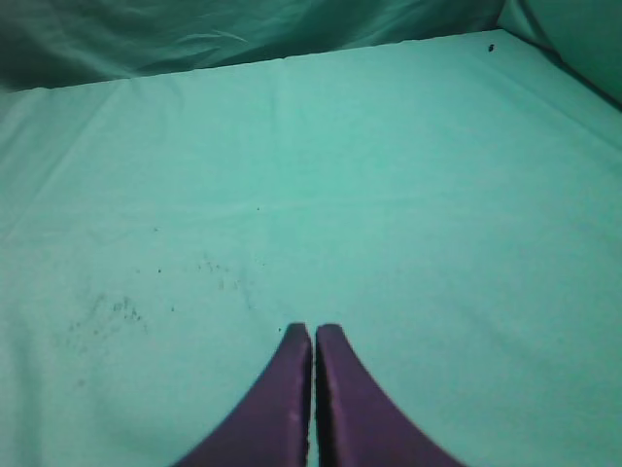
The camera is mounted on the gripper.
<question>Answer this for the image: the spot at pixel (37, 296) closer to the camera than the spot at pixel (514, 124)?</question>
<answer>Yes.</answer>
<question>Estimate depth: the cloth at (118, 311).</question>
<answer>32.8 centimetres.</answer>
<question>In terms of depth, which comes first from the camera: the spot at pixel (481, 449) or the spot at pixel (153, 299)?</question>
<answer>The spot at pixel (481, 449).</answer>
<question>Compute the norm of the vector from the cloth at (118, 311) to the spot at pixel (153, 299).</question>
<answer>2.4 centimetres.</answer>
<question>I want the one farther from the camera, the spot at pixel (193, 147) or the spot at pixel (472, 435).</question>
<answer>The spot at pixel (193, 147).</answer>
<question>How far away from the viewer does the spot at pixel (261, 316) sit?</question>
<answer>30.8 centimetres.</answer>
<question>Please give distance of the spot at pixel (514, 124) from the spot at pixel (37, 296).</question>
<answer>43.4 centimetres.</answer>
